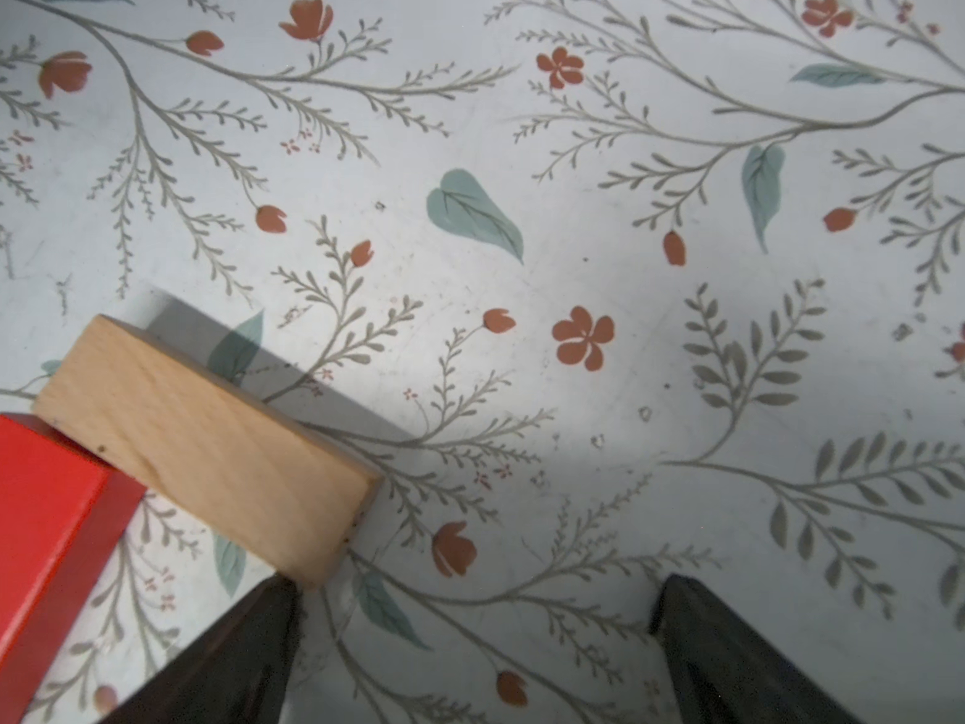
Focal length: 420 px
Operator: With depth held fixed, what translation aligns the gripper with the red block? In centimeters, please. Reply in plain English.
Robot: 9.8 centimeters left and 1.8 centimeters up, roughly.
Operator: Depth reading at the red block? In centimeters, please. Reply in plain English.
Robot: I'd estimate 8.5 centimeters.
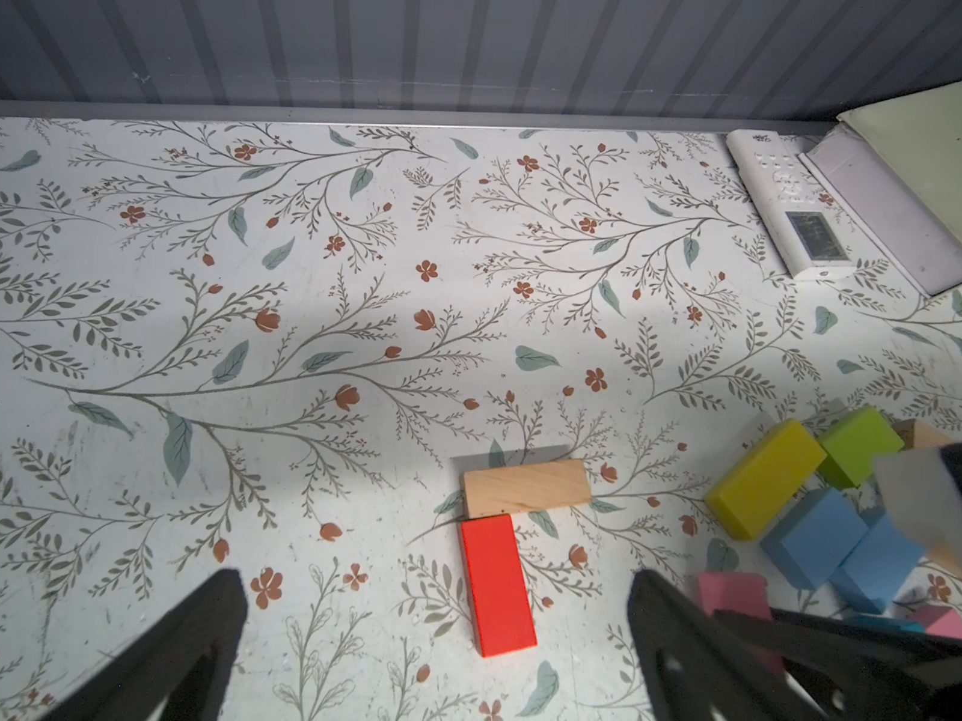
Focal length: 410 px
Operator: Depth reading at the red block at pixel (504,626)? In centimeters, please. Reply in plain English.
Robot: I'd estimate 20.5 centimeters.
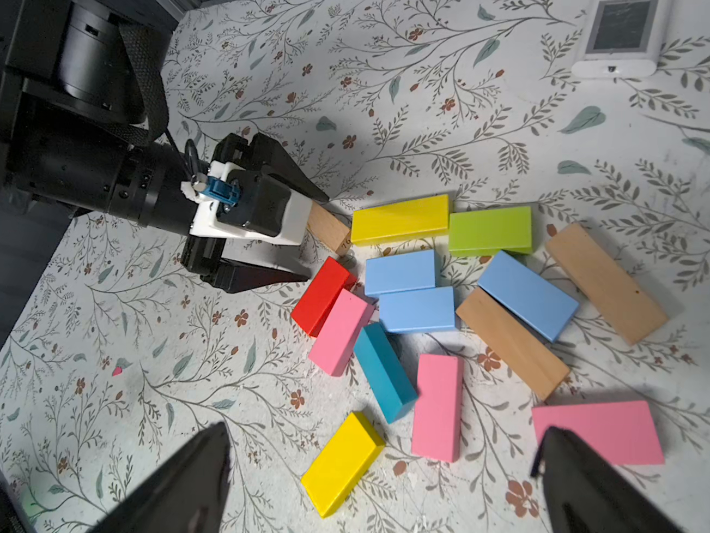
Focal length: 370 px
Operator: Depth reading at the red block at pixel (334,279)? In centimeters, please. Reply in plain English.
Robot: I'd estimate 31.8 centimeters.
